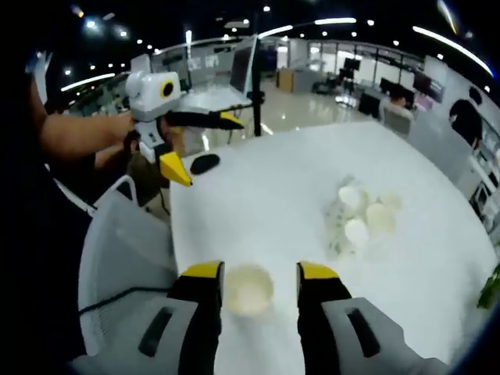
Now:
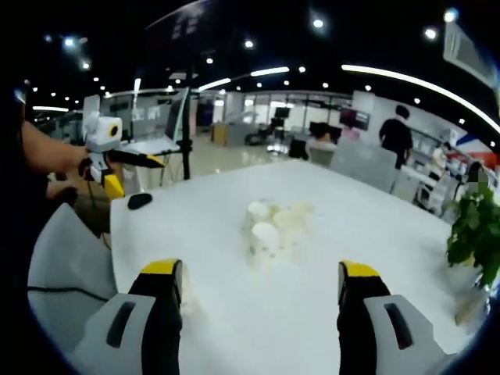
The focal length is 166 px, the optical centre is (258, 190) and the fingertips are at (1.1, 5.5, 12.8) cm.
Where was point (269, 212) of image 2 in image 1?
[361, 204]
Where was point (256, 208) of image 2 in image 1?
[347, 196]
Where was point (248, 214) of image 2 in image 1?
[337, 201]
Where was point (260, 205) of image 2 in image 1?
[351, 190]
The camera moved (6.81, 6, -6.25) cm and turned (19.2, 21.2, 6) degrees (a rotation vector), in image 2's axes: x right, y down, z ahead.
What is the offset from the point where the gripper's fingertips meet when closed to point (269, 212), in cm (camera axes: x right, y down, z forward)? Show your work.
Match in image 1: (361, 204)
Lens distortion: significant, but it mostly cancels in the depth
Corrected for the turn = (361, 204) rotated by (-19.2, -21.2, -6) degrees = (297, 250)
Disparity in y = 250 − 212 = 38 px
Pixels from centre = 250 − 190 = 60 px
Depth = (focal length × move down − pixels from centre × move ahead) ÷ disparity = (166 × 6 − 60 × (-6.25)) ÷ 38 = (996 − (-375)) ÷ 38 = 1371 ÷ 38 = 36.1 cm
Right of the camera ≈ 2.5 cm
Down from the camera ≈ 5.0 cm
Offset = (right, down, depth) − fingertips = (2.5, 5.0, 36.1) − (1.1, 5.5, 12.8) = (1.4, -0.5, 23.3) cm
Would closing now pinch that exact spot? no
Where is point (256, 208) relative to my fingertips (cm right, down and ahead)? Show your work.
Match in image 1: (347, 196)
Lens distortion: small
Corrected for the turn = (347, 196) rotated by (-19.2, -21.2, -6) degrees = (284, 245)
Disparity in y = 245 − 208 = 37 px
Pixels from centre = 245 − 190 = 55 px
Depth = (focal length × move down − pixels from centre × move ahead) ÷ disparity = (166 × 6 − 55 × (-6.25)) ÷ 37 = (996 − (-343.75)) ÷ 37 = 1339.75 ÷ 37 = 36.2 cm
Right of the camera ≈ -0.4 cm
Down from the camera ≈ 4.2 cm
Offset = (right, down, depth) − fingertips = (-0.4, 4.2, 36.2) − (1.1, 5.5, 12.8) = (-1.5, -1.3, 23.4) cm
Would closing now pinch that exact spot? no
